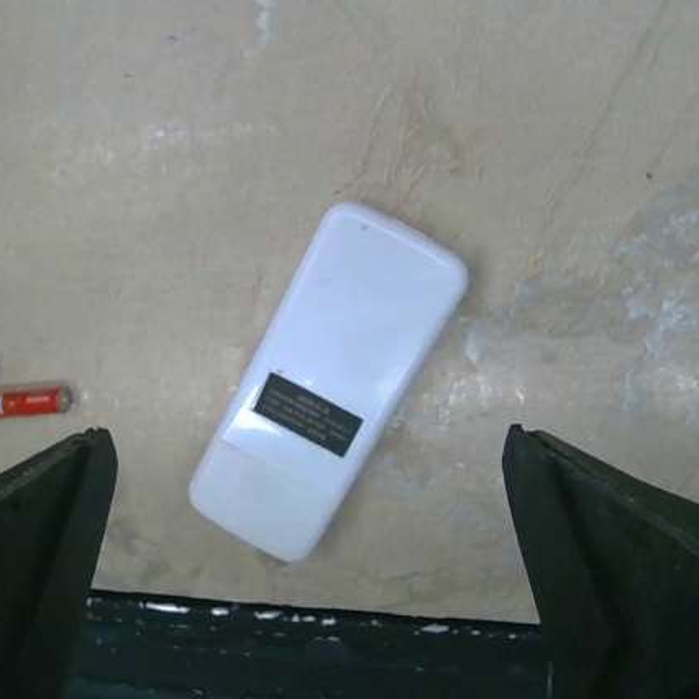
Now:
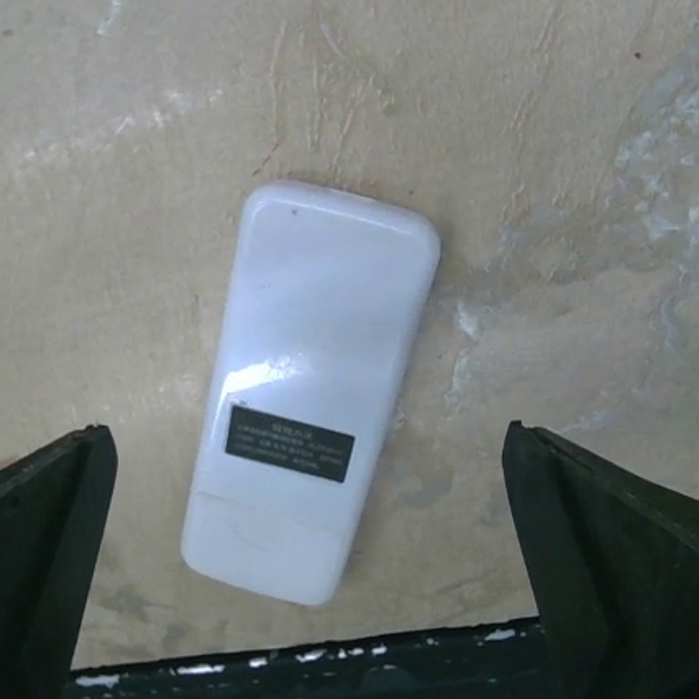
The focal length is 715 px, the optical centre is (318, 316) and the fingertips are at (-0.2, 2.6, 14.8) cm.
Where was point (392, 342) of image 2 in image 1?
[412, 350]
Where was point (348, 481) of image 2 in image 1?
[347, 458]
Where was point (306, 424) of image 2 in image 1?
[326, 400]
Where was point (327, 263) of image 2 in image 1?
[378, 274]
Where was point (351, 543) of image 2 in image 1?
[333, 516]
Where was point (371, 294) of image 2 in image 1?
[406, 307]
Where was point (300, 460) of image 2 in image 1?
[313, 431]
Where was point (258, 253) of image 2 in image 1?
[328, 252]
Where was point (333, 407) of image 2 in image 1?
[353, 392]
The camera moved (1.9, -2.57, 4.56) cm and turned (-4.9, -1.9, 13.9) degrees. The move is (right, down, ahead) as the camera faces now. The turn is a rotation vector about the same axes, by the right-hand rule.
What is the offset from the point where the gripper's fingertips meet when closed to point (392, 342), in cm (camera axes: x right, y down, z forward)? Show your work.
In image 1: (412, 350)
Lens distortion: small
Without the rotation = (412, 350) rotated by (4.9, 1.9, -13.9) degrees = (434, 263)
Parallax in y = 263 - 342 = -79 px
Pixels from centre = 263 - 316 = -53 px
Depth = (focal length × move down - pixels from centre × move ahead) / parallax = (715 × (-2.57) - (-53) × 4.56) / (-79) = (-1837.55 - (-241.68)) / (-79) = -1595.87 / (-79) = 20.2 cm
Right of the camera = (x - centre x) × depth / focal length = (392 - 318) × 20.2 / 715 = 2.1 cm
Down from the camera = (y - centre y) × depth / focal length = (342 - 316) × 20.2 / 715 = 0.7 cm
From the fingertips = (right, down, depth) - fingertips = (2.1, 0.7, 20.2) - (-0.2, 2.6, 14.8) = (2.3, -1.9, 5.4) cm
Between the fingers? no
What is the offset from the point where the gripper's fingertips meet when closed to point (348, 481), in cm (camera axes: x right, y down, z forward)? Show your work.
In image 1: (347, 458)
Lens distortion: small
Without the rotation = (347, 458) rotated by (4.9, 1.9, -13.9) degrees = (396, 382)
Parallax in y = 382 - 481 = -99 px
Pixels from centre = 382 - 316 = 66 px
Depth = (focal length × move down - pixels from centre × move ahead) / parallax = (715 × (-2.57) - 66 × 4.56) / (-99) = (-1837.55 - 300.96) / (-99) = -2138.51 / (-99) = 21.6 cm
Right of the camera = (x - centre x) × depth / focal length = (348 - 318) × 21.6 / 715 = 0.9 cm
Down from the camera = (y - centre y) × depth / focal length = (481 - 316) × 21.6 / 715 = 5.0 cm
From the fingertips = (right, down, depth) - fingertips = (0.9, 5.0, 21.6) - (-0.2, 2.6, 14.8) = (1.1, 2.4, 6.8) cm
Between the fingers? no
